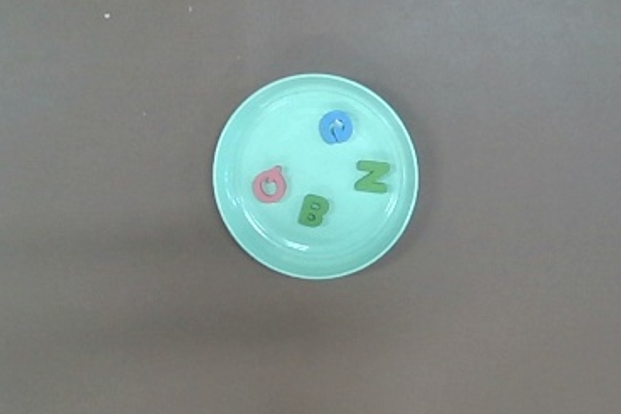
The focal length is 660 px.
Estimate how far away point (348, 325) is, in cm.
68.8
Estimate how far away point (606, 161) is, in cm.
64.0
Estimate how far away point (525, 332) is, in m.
0.682
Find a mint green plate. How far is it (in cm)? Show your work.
Location: (313, 156)
Edges: (213, 176), (417, 176)
Apparent size = 417 − 213 = 204 px
Actual size ≈ 19.8 cm
Depth = focal length × actual size / apparent size = 660 × 19.8 / 204 = 64.1 cm
